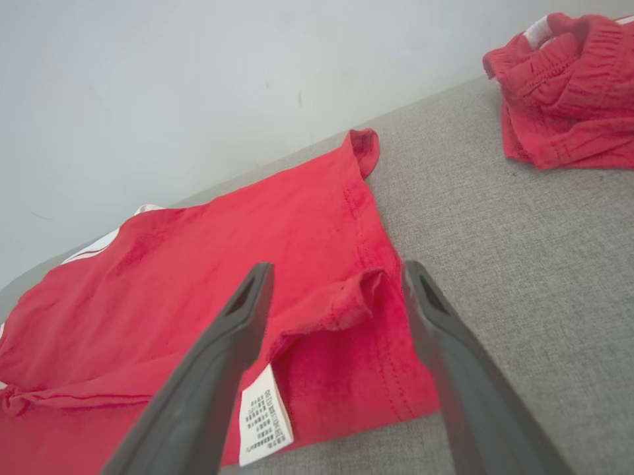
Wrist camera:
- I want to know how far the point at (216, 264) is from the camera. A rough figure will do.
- 9 in.
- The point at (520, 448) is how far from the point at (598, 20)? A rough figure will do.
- 7 in.
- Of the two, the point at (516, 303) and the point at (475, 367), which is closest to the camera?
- The point at (475, 367).
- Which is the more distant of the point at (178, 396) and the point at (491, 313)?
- The point at (491, 313).
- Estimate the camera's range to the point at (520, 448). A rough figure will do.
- 2 in.
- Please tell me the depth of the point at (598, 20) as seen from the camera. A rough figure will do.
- 5 in.
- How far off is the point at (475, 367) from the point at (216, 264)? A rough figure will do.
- 7 in.
